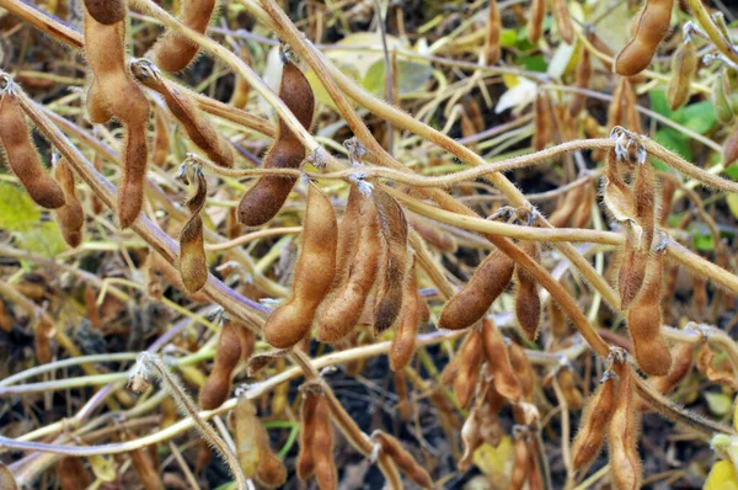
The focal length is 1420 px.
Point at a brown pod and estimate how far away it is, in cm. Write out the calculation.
Position in the image: (281, 152)
Edge pixels: (257, 225), (304, 75)
Size in pixels = √((304 − 257)² + (225 − 75)²) = 157 px
True size ≈ 4.3 cm
Distance = focal length × true size ÷ size in pixels = 1420 × 4.3 ÷ 157 = 38.9 cm
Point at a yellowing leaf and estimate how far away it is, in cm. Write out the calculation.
Position in the image: (363, 54)
Edge pixels: (329, 57), (401, 41)
Size in pixels = √((401 − 329)² + (57 − 41)²) = 74 px
True size ≈ 3.3 cm
Distance = focal length × true size ÷ size in pixels = 1420 × 3.3 ÷ 74 = 63.3 cm
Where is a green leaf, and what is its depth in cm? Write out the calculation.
Position in the image: (404, 80)
Edge pixels: (362, 83), (432, 73)
Size in pixels = √((432 − 362)² + (83 − 73)²) = 71 px
True size ≈ 3.1 cm
Distance = focal length × true size ÷ size in pixels = 1420 × 3.1 ÷ 71 = 62.0 cm
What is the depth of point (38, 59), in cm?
69.1
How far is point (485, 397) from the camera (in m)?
0.472
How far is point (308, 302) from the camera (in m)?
0.372
